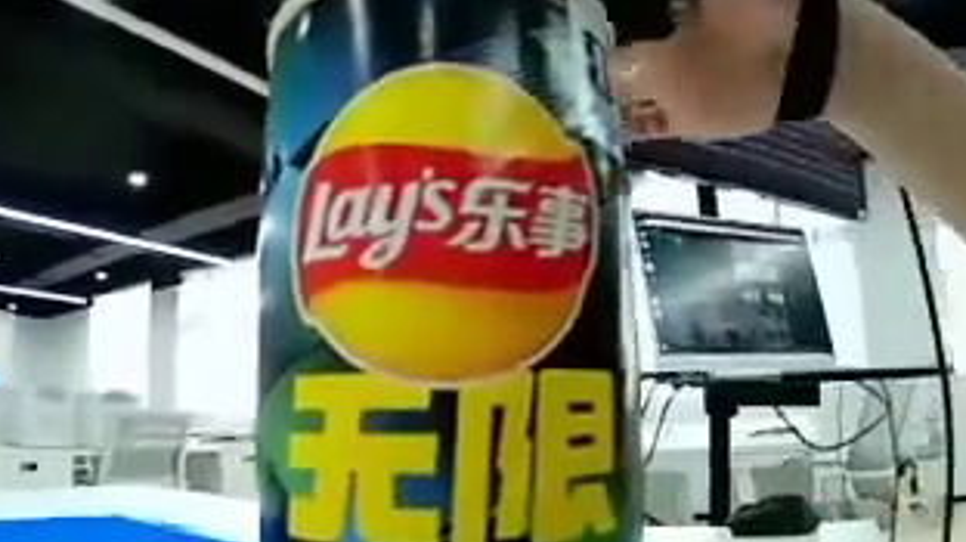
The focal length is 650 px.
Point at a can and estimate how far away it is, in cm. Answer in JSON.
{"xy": [450, 419], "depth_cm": 7.7}
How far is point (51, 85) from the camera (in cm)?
322.7
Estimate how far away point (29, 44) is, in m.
2.805
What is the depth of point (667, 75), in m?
0.242
